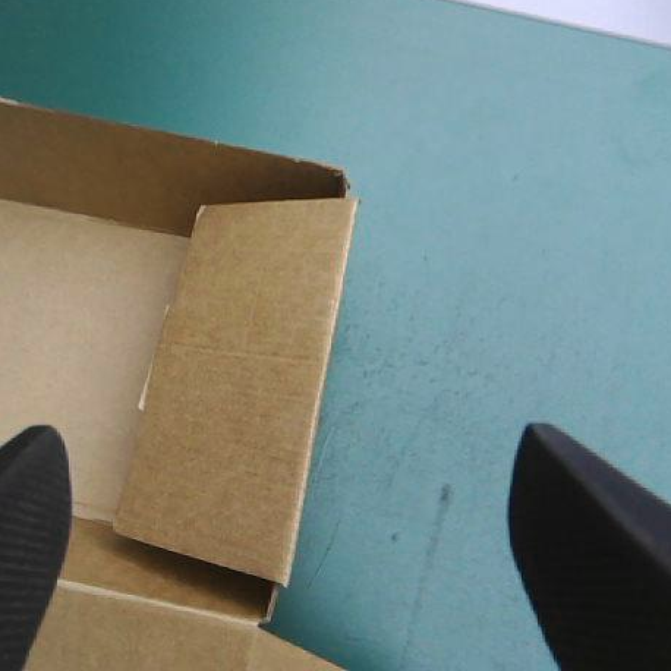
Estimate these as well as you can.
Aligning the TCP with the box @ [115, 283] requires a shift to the left.
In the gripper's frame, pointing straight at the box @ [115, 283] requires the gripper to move down.
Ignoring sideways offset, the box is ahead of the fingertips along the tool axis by 317 mm.
